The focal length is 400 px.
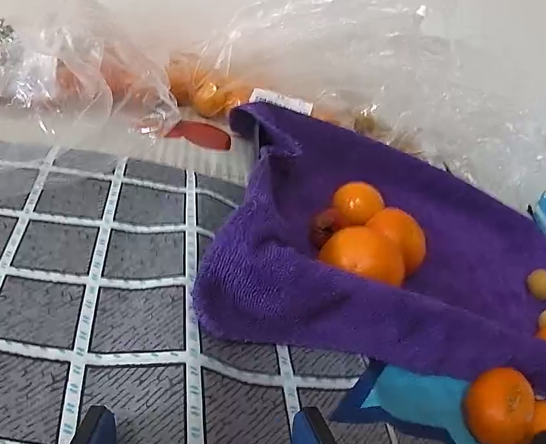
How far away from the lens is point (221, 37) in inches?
14.38

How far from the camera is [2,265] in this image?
0.143m

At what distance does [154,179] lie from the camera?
22.6 cm

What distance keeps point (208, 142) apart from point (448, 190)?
22.3 centimetres

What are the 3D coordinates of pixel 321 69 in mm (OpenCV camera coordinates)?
(55, -163, 403)

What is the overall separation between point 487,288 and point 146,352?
251mm

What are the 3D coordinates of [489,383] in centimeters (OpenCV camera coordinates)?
(10.8, 6.9, 16.1)

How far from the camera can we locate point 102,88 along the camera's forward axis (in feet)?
0.821

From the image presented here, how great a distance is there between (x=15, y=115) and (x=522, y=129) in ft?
1.664

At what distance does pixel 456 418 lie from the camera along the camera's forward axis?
0.541 ft

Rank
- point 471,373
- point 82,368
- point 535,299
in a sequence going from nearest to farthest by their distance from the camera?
point 82,368, point 471,373, point 535,299

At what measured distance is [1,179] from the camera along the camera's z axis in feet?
0.597

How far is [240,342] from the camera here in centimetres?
15.7

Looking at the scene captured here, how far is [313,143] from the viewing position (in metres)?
0.324

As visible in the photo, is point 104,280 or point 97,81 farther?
point 97,81

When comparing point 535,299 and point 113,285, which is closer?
point 113,285

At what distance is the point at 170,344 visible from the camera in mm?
138

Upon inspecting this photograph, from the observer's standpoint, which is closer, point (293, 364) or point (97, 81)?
point (293, 364)

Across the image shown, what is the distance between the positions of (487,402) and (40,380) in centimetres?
19.0

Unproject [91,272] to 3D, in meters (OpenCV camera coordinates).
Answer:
(-0.077, 0.020, 0.158)

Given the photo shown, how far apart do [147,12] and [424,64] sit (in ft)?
1.034

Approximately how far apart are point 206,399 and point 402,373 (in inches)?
3.97

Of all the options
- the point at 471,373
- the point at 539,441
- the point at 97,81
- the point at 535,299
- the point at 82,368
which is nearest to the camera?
the point at 82,368
